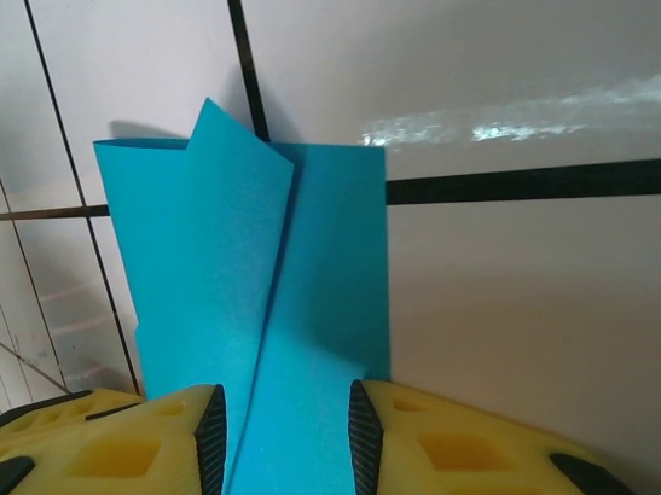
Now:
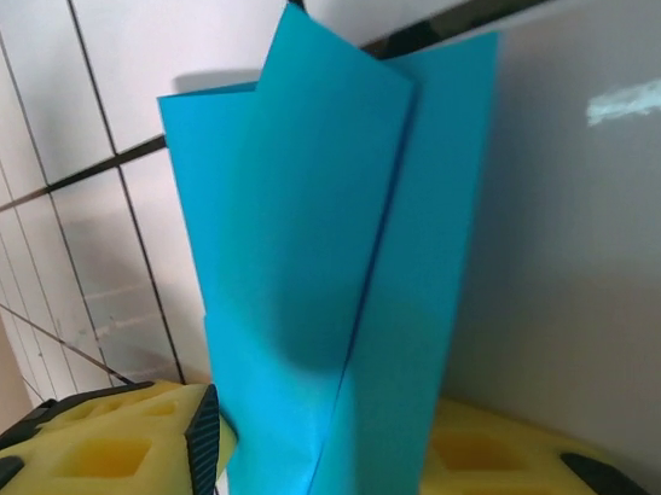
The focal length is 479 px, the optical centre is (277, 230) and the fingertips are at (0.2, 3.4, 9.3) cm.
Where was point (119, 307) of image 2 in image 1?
[81, 336]
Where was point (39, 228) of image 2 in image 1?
out of view
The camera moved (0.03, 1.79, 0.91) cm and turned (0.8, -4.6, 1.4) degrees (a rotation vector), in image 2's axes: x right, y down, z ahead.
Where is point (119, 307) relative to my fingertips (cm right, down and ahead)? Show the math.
Match in image 1: (81, 336)
Lens distortion: small
With the camera's turn undone = (81, 336) rotated by (-0.8, 4.6, -1.4) degrees = (127, 344)
Parallax in y = 344 - 307 = 37 px
Pixels from centre = 344 - 230 = 114 px
Depth = (focal length * move down - pixels from centre * move ahead) / parallax = (479 * 1.79 - 114 * 0.91) / 37 = (857.41 - 103.74) / 37 = 753.67 / 37 = 20.4 cm
Right of the camera = (x - centre x) * depth / focal length = (119 - 277) * 20.4 / 479 = -6.7 cm
Down from the camera = (y - centre y) * depth / focal length = (307 - 230) * 20.4 / 479 = 3.3 cm
Offset = (right, down, depth) - fingertips = (-6.7, 3.3, 20.4) - (0.2, 3.4, 9.3) = (-6.9, -0.1, 11.1) cm
Between the fingers? no
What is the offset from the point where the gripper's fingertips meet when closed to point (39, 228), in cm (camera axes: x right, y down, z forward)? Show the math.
Match in image 1: out of view, so can't triangulate
Depth by eye ~ 28.3 cm
Right of the camera = (x - centre x) * depth / focal length = (39 - 277) * 28.3 / 479 = -14.1 cm
Down from the camera = (y - centre y) * depth / focal length = (228 - 230) * 28.3 / 479 = -0.1 cm
Offset = (right, down, depth) - fingertips = (-14.1, -0.1, 28.3) - (0.2, 3.4, 9.3) = (-14.3, -3.5, 19.0) cm
Between the fingers? no
